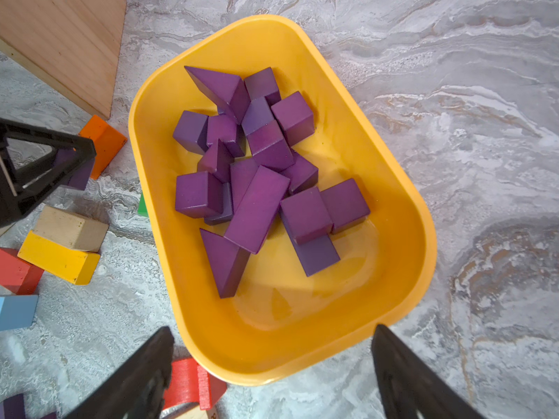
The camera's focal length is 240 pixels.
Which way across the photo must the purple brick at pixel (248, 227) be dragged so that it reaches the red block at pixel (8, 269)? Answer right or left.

Left

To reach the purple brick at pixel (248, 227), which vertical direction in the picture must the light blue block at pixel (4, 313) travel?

Up

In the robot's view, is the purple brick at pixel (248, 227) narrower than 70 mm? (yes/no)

Yes

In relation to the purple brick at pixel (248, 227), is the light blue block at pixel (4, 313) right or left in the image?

Left

